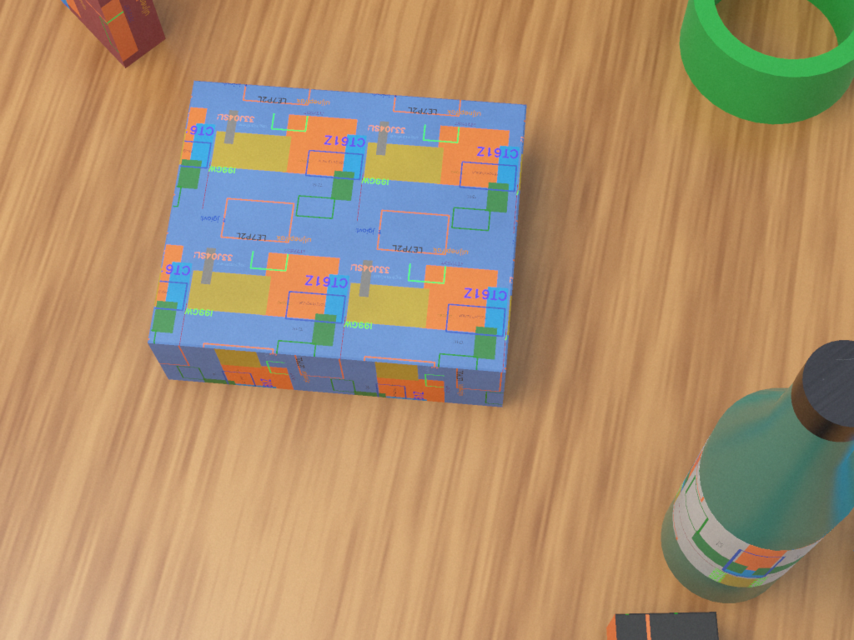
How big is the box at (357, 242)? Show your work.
Real size ≈ 16.7 cm
Edges: (167, 228), (514, 255)
Size in pixels = √((514 - 167)² + (255 - 228)²) = 348 px
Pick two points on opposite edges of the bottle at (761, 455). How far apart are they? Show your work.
Real size ≈ 5.9 cm
Edges: (723, 414), (830, 530)
Size in pixels = √((830 - 723)² + (530 - 414)²) = 158 px
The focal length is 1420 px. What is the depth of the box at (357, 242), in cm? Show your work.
Depth = focal length × real size / size in pixels = 1420 × 16.7 / 348 = 68.1 cm
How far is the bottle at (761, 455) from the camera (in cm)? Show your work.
Depth = focal length × real size / size in pixels = 1420 × 5.9 / 158 = 53.0 cm
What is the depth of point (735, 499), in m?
0.536
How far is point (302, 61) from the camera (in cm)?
77.8
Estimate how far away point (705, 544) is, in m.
0.596
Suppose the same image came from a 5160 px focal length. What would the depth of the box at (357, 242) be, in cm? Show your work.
Depth = focal length × real size / size in pixels = 5160 × 16.7 / 348 = 247.6 cm
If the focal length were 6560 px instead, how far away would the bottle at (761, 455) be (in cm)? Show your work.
Depth = focal length × real size / size in pixels = 6560 × 5.9 / 158 = 245.0 cm
